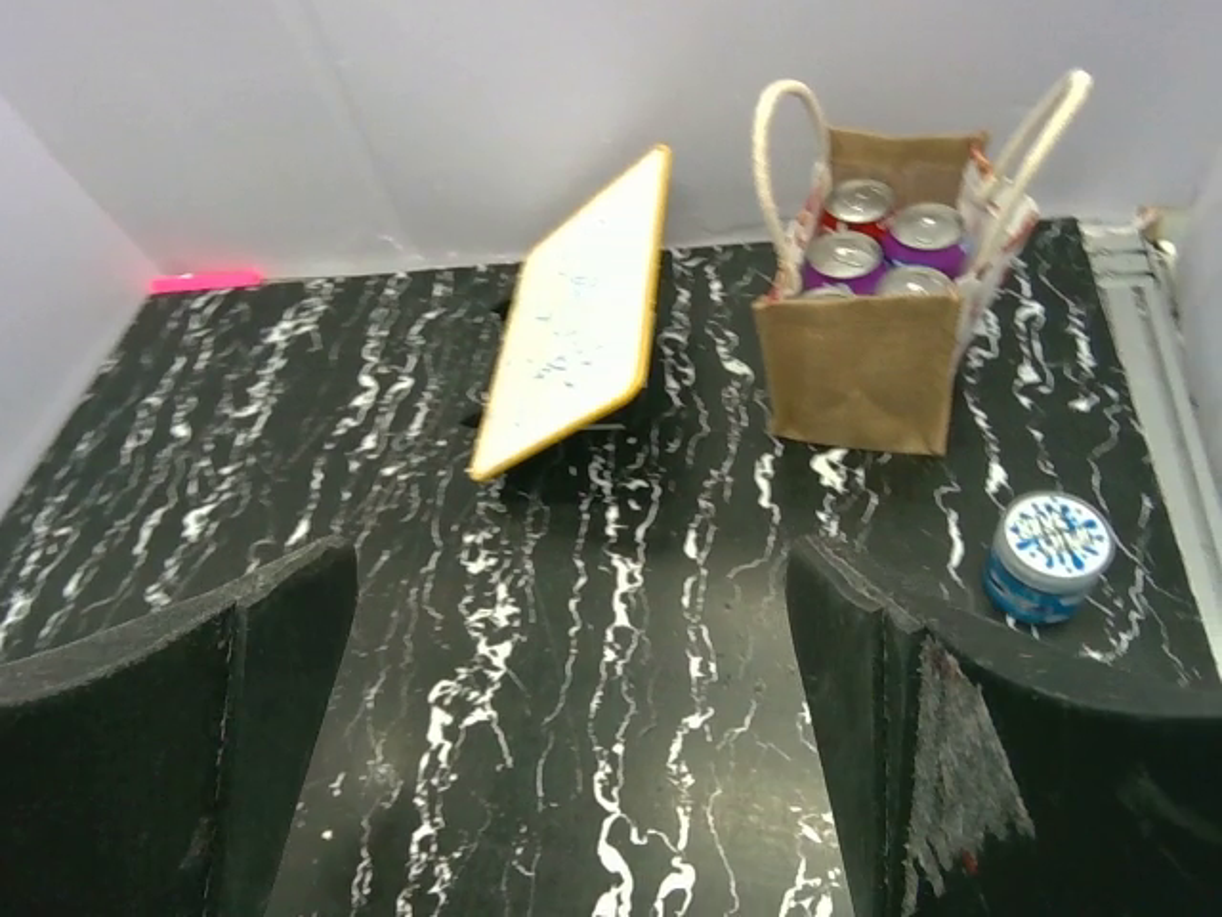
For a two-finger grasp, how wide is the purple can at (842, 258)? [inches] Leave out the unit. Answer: 2.3
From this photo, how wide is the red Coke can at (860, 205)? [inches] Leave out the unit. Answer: 2.0
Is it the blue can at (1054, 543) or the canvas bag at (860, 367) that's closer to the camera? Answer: blue can
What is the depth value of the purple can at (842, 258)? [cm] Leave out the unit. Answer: 58.1
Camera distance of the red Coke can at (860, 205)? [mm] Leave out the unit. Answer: 611
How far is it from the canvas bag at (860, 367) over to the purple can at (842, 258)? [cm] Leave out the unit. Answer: 9.4
